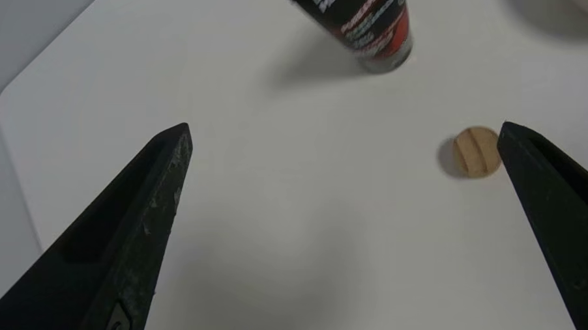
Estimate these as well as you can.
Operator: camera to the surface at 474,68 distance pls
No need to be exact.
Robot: about 30 cm
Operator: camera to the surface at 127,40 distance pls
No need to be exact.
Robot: about 44 cm
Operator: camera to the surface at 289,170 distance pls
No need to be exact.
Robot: about 34 cm
